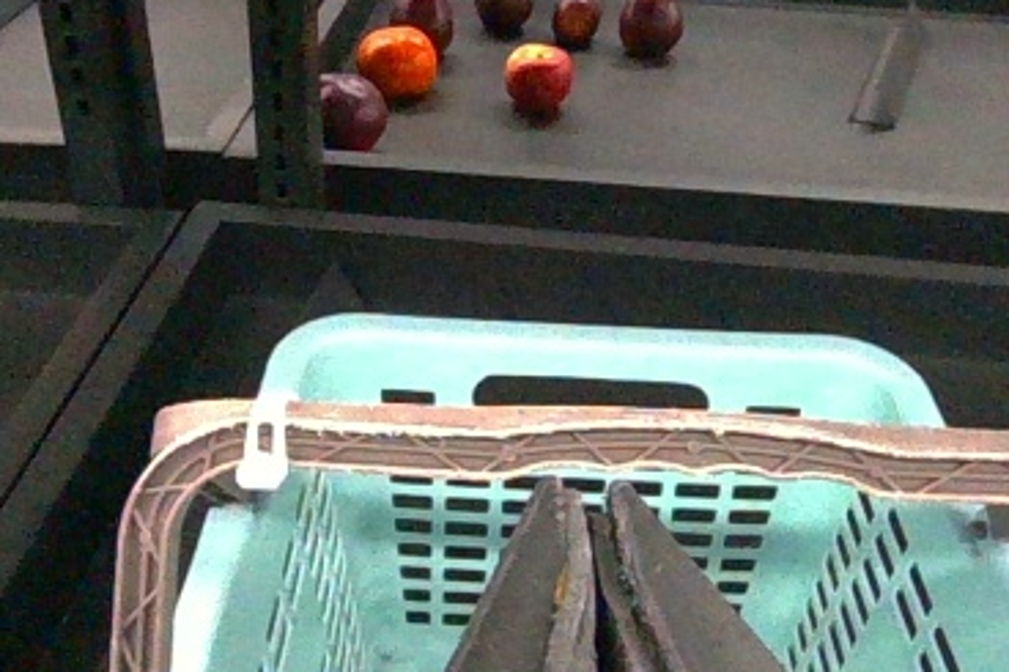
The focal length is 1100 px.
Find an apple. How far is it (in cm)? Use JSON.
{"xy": [541, 72], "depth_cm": 117.4}
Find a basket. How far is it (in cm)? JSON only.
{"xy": [327, 602], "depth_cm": 47.6}
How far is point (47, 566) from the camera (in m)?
0.56
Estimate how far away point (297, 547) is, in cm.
43.0
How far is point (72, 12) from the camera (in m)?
0.78
